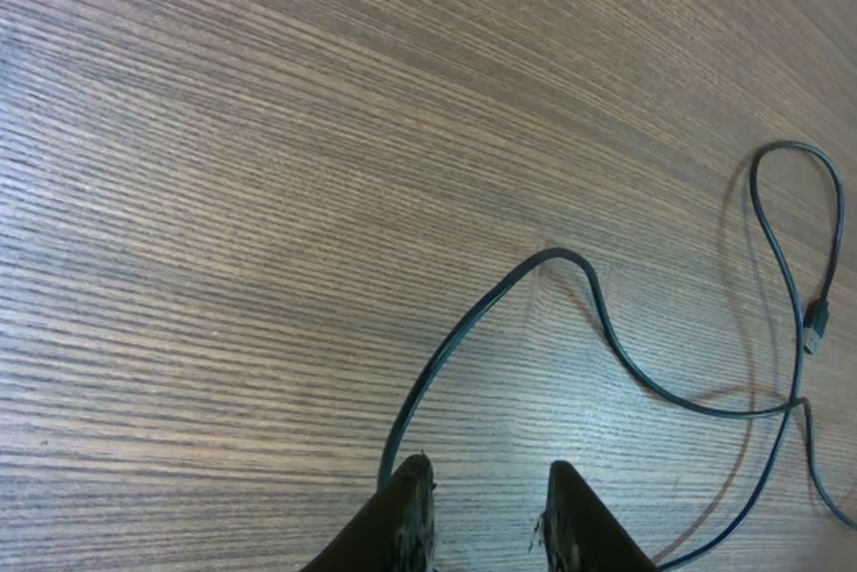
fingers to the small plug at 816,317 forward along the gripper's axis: 20.7 cm
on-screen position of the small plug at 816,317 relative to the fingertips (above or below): above
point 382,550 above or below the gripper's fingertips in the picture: below
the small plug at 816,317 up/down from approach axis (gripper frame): down: 7.7 cm
